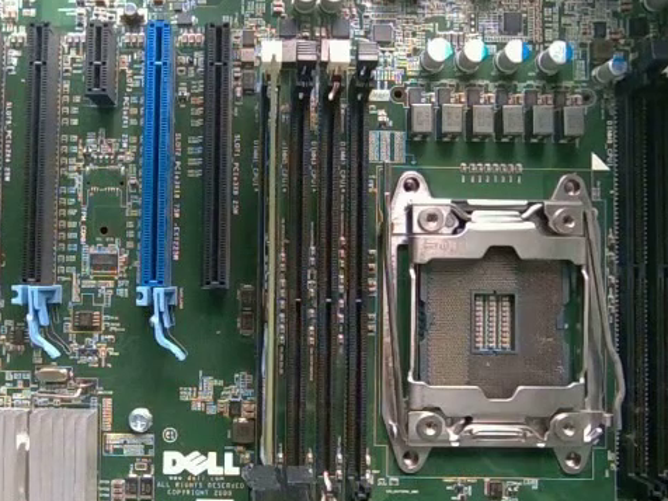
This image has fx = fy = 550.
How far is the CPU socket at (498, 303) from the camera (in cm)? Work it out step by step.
Physical size ≈ 8.4 cm
Opposite edges: (497, 446), (499, 200)
Apparent size = sqrt((499 - 497)^2 + (446 - 200)^2) = 246 px
Distance = focal length * physical size / apparent size = 550 * 8.4 / 246 = 18.8 cm
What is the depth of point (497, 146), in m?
0.19
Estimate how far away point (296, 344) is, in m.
0.19
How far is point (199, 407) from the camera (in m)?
0.19
